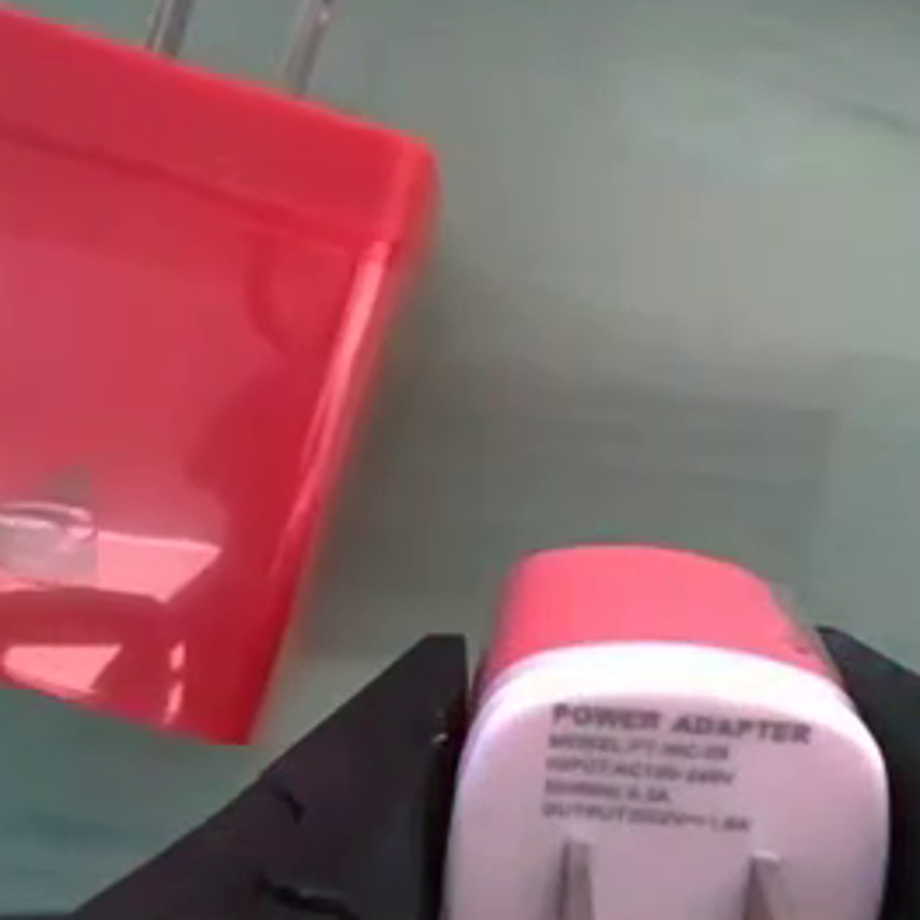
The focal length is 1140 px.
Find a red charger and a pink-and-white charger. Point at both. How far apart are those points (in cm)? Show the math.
Red charger: pixel (92, 369), depth: about 9.6 cm
Pink-and-white charger: pixel (666, 809), depth: about 7.7 cm
Difference in the image plane: about 5.6 cm
Depth difference = 9.6 - 7.7 = 1.9 cm
Distance = sqrt(difference in the image plane^2 + depth difference^2) = sqrt(5.6^2 + 1.9^2) = 5.9 cm
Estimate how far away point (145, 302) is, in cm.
9.6
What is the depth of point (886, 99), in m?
0.125
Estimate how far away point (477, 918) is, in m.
0.078
